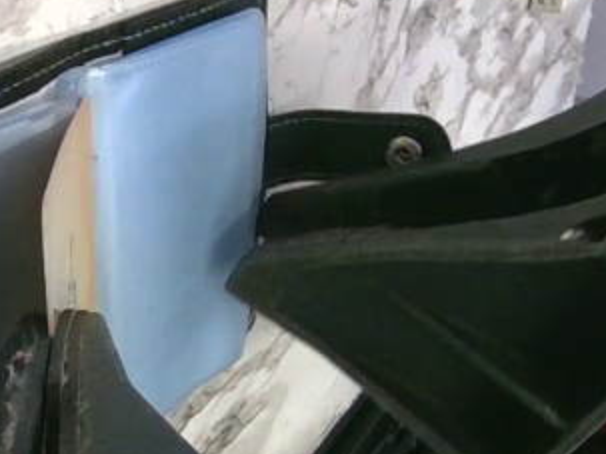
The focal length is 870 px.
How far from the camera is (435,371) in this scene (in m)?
0.215

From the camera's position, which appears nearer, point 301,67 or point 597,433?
point 597,433

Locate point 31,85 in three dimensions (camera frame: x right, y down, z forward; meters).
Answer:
(-0.050, -0.026, 0.154)

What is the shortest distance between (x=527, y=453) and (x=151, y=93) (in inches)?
4.56

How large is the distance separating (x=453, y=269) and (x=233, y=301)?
64mm

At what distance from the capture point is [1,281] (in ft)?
0.517

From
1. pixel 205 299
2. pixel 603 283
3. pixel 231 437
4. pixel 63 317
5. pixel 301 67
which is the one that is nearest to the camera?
pixel 63 317

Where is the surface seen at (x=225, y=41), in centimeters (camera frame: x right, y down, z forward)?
(-1.8, -4.3, 20.1)

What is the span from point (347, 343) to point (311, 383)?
12.2 cm

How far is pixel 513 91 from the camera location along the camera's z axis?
480mm

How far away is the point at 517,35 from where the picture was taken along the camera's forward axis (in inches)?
17.86

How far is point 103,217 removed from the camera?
0.181 meters

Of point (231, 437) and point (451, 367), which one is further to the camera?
point (231, 437)

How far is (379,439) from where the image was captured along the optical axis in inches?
15.88

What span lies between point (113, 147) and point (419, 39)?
18.5cm

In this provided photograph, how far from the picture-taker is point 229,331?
242mm

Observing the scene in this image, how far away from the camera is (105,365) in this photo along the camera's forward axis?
0.111 metres

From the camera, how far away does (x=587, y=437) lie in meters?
0.199

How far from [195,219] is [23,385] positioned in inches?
4.45

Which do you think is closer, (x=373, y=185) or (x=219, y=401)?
(x=373, y=185)

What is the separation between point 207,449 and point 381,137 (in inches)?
4.31

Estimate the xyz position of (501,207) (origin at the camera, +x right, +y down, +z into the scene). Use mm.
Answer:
(46, -5, 226)

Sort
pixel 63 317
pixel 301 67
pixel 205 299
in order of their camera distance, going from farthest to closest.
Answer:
pixel 301 67 → pixel 205 299 → pixel 63 317
